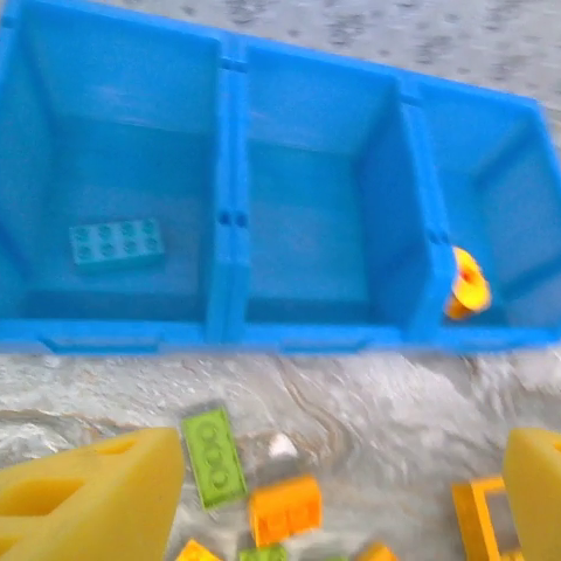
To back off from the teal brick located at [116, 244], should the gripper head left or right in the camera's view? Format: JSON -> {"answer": "right"}
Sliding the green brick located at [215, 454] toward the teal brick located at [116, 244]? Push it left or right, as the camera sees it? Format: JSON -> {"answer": "left"}
